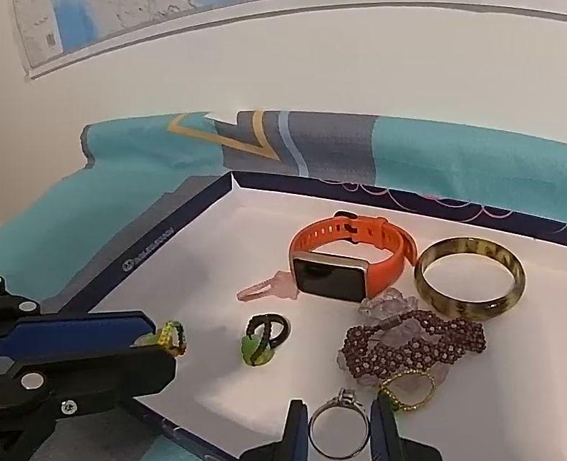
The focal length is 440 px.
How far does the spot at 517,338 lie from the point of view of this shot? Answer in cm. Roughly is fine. 19 cm.
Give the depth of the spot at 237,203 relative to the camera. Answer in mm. 341 mm.
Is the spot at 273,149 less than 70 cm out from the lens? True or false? True.
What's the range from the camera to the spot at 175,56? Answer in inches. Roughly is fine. 17 in.
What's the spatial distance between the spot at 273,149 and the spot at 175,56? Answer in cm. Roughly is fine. 16 cm.
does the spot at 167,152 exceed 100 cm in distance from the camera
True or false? False.
